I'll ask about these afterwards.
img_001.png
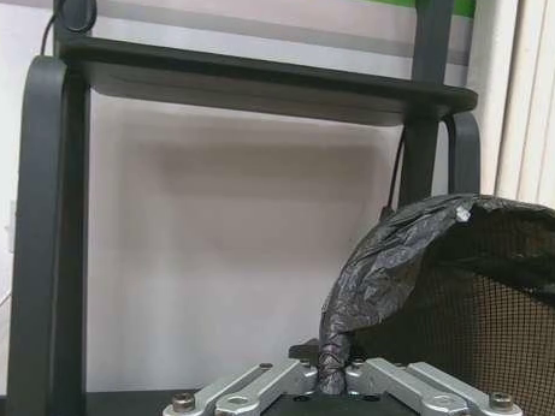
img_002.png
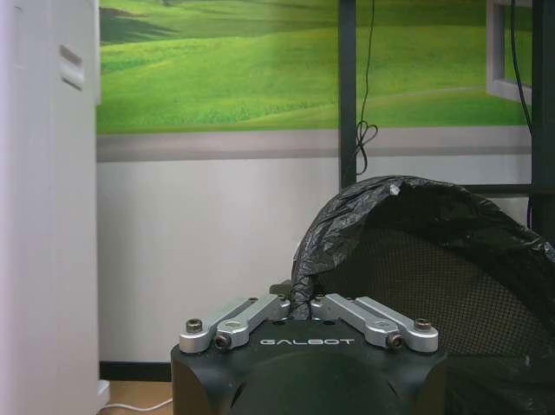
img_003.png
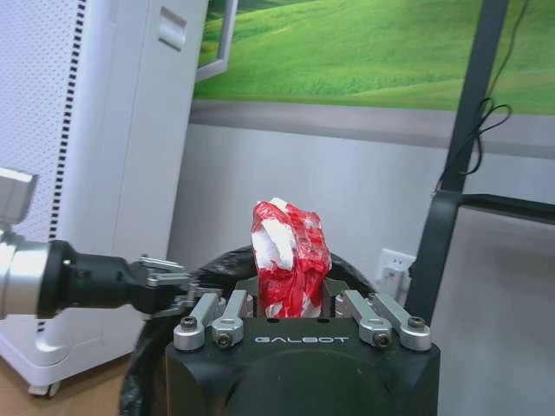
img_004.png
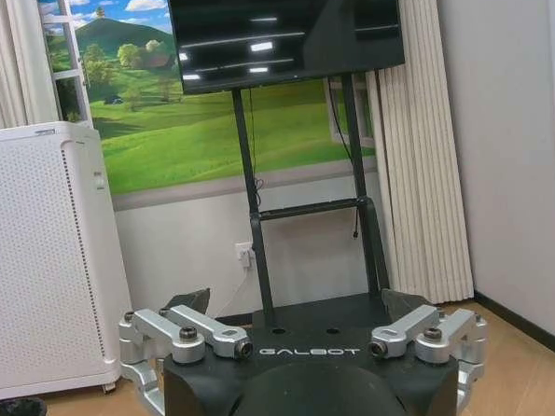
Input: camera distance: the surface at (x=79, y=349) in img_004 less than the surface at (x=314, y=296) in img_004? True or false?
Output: True.
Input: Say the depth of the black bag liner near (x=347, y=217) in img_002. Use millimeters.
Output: About 199mm.
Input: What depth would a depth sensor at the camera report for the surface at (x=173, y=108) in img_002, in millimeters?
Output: About 1039mm.
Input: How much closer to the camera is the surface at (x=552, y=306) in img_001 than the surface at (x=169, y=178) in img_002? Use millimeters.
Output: 778mm.
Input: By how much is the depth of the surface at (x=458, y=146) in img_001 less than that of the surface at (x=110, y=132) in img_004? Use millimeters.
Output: 1188mm.
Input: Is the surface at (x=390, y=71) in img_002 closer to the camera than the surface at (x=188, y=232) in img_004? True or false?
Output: True.
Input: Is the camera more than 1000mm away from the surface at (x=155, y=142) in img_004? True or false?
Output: True.
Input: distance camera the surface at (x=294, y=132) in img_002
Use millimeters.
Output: About 1022mm.
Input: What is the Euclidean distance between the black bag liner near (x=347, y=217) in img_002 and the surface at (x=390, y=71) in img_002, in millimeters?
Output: About 954mm.
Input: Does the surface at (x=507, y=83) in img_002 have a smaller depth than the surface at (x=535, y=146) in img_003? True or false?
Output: False.
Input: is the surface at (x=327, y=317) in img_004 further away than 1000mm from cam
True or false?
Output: True.
